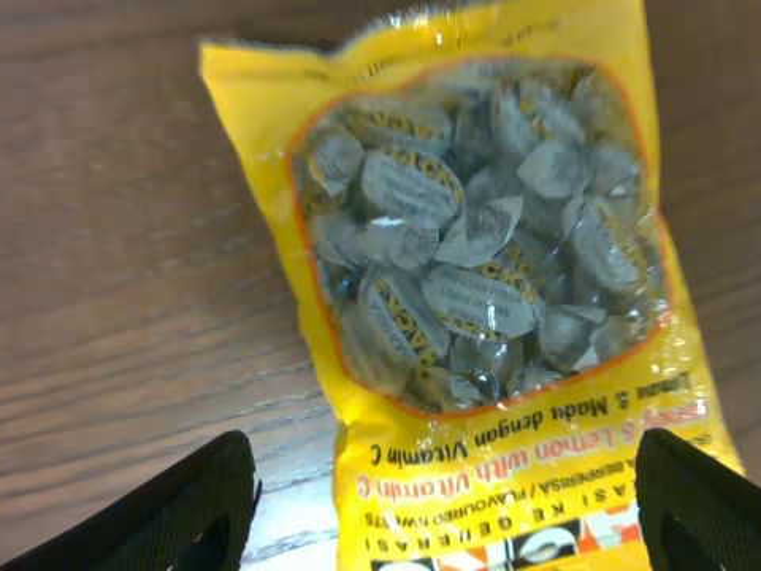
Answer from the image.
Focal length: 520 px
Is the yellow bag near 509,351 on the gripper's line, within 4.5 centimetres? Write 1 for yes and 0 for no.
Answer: 1
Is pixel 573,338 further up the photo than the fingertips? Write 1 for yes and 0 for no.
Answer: 1
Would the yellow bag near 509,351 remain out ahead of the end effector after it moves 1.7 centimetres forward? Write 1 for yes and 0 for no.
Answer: 1
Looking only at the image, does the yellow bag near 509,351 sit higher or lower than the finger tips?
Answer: higher
